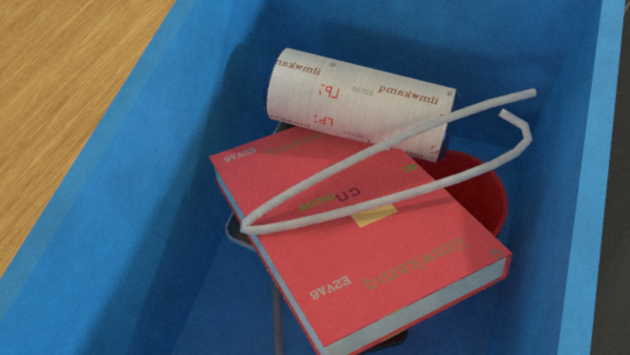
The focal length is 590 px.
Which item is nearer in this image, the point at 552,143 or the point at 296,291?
the point at 296,291

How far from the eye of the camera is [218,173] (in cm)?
40.0

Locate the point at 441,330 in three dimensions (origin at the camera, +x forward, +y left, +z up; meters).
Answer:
(0.468, -0.100, -0.121)

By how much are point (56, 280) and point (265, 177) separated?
0.143 metres

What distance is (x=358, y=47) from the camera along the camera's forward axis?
0.493 m

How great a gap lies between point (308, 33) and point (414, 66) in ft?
0.310

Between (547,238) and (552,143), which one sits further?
(552,143)

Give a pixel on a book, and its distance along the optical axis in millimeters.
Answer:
(360, 253), 337 millimeters

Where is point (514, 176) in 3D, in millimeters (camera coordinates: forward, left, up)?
(530, -181, 1)

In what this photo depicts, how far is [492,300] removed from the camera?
1.564 feet

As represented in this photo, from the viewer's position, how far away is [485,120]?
0.521m

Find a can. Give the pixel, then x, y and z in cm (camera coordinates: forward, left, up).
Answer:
[357,102], at (39.5, -2.9, 5.1)

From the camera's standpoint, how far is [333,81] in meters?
0.399

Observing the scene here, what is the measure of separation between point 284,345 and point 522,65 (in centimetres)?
28.7

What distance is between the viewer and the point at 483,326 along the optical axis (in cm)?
46.7

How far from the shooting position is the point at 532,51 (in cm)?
43.2

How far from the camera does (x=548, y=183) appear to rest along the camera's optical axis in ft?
1.207

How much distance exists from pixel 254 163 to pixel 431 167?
140 mm
